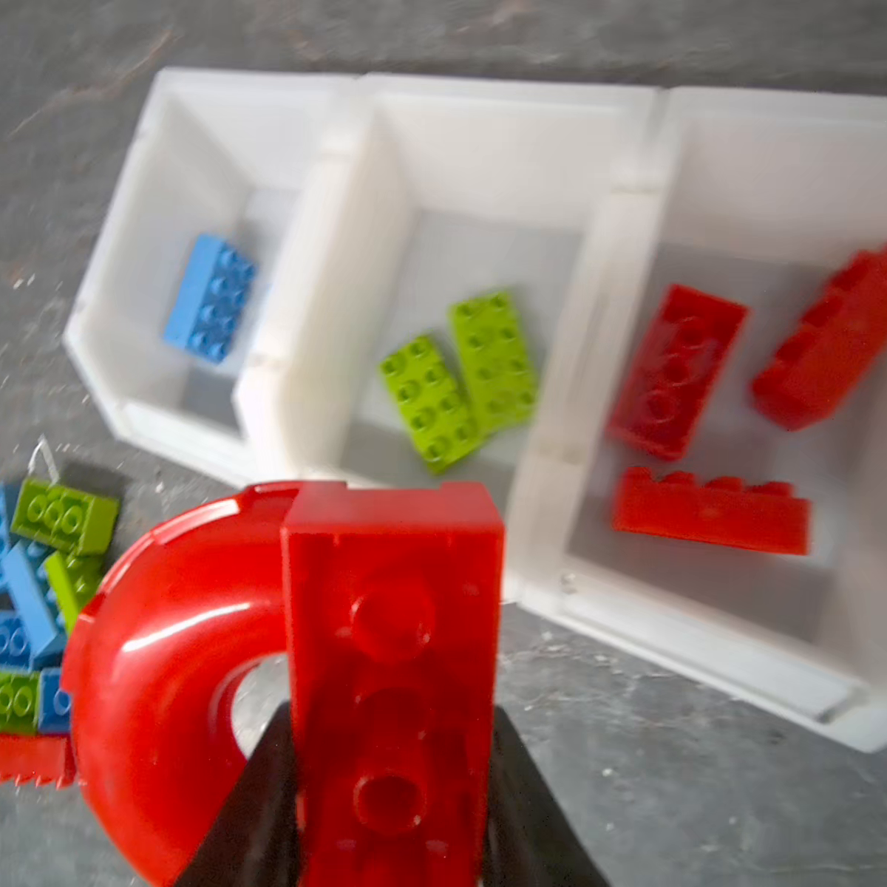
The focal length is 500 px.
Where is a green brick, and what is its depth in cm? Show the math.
Location: (438, 417)
Endpoints: (399, 349), (461, 458)
Size in pixels = √((461 − 399)² + (458 − 349)²) = 125 px
Physical size ≈ 6.2 cm
Distance = focal length × physical size / size in pixels = 500 × 6.2 / 125 = 24.8 cm
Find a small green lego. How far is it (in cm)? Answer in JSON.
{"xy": [0, 707], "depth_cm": 30.4}
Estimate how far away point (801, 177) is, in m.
0.171
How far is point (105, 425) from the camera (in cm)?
33.8
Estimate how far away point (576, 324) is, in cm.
16.6
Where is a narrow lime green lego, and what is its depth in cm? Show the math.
Location: (503, 386)
Endpoints: (476, 298), (514, 425)
Size in pixels = √((514 − 476)² + (425 − 298)²) = 133 px
Physical size ≈ 6.2 cm
Distance = focal length × physical size / size in pixels = 500 × 6.2 / 133 = 23.3 cm
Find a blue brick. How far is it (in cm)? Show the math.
Location: (211, 300)
Endpoints: (192, 353), (230, 245)
Size in pixels = √((230 − 192)² + (353 − 245)²) = 114 px
Physical size ≈ 6.1 cm
Distance = focal length × physical size / size in pixels = 500 × 6.1 / 114 = 26.8 cm
